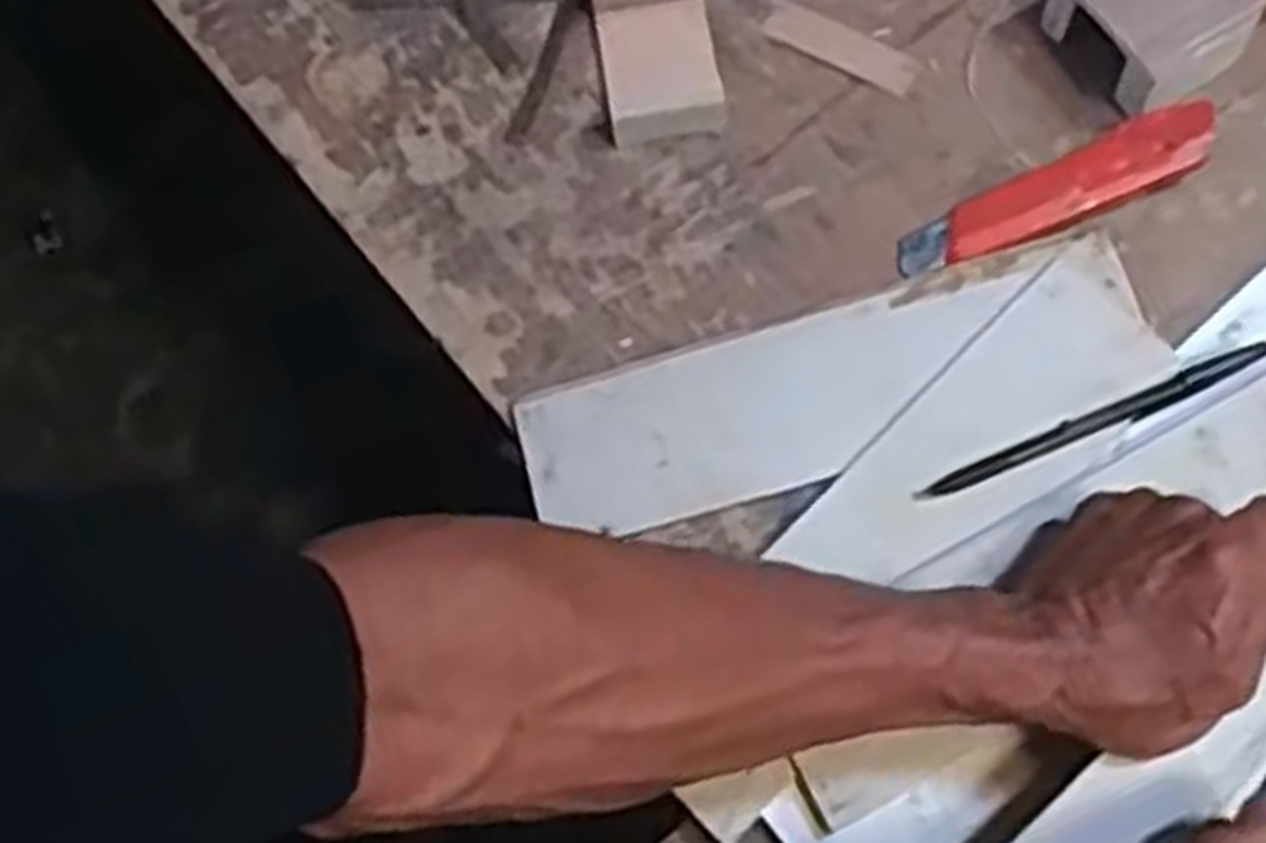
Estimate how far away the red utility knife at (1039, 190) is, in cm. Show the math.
Edges: (896, 261), (1217, 122)
Actual span parallel to the image plane: about 15.3 cm
Span in the image = sqrt((1217 - 896)^2 + (261 - 122)^2) = 350 px
Focal length: about 1410 px
Depth = focal length * actual span / span in the image = 1410 * 15.3 / 350 = 61.6 cm
